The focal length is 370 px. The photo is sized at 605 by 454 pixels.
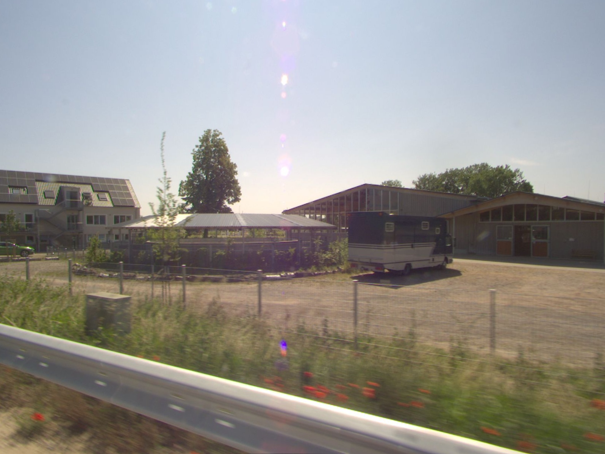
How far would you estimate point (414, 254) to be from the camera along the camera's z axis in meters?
22.9

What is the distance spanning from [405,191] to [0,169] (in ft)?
174

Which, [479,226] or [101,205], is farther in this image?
[101,205]

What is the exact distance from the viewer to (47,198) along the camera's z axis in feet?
159

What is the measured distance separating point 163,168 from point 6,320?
6.36 meters

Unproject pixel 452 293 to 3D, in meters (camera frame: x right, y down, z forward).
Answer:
(6.72, 2.88, 17.09)

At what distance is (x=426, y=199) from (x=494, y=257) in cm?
943

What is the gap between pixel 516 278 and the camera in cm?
2249

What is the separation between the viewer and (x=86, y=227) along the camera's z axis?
5091 centimetres

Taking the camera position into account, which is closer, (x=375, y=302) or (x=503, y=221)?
(x=375, y=302)

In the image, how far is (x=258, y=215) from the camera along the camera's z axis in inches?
1045

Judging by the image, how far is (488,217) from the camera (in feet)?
133

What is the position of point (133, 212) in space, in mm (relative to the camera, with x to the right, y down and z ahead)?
(-25726, -2095, 55304)

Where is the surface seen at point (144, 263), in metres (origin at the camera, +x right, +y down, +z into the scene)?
(-10.42, 2.34, 23.95)

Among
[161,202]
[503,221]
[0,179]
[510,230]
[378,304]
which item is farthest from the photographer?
[0,179]

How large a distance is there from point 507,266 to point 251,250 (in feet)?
61.1

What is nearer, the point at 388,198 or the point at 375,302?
the point at 375,302

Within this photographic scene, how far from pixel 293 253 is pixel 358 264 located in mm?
4101

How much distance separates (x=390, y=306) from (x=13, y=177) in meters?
55.2

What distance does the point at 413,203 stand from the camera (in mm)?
41651

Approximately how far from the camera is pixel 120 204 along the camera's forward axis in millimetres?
53963

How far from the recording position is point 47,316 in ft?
25.3

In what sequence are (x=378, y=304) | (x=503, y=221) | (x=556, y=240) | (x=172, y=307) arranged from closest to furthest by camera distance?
(x=172, y=307)
(x=378, y=304)
(x=556, y=240)
(x=503, y=221)
